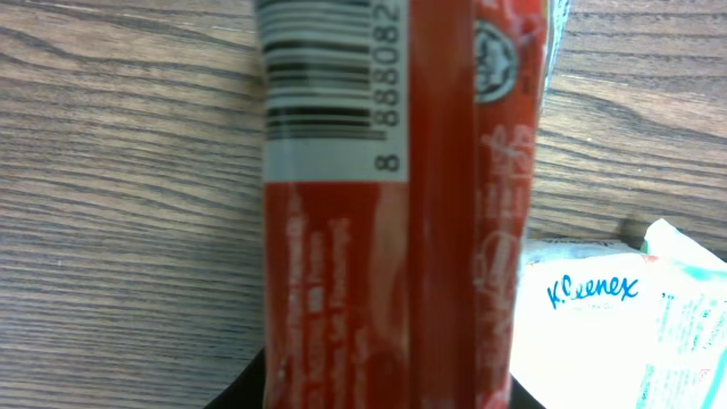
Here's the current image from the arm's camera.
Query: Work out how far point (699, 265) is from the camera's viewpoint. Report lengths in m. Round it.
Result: approximately 0.12 metres
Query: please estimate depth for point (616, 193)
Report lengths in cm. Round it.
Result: approximately 14 centimetres
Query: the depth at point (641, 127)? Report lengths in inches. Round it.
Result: approximately 5 inches
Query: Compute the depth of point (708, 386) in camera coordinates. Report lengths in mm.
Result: approximately 128 millimetres
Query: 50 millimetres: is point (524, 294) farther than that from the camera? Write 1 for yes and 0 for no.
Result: 1
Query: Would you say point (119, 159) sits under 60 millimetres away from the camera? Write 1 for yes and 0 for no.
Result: 0
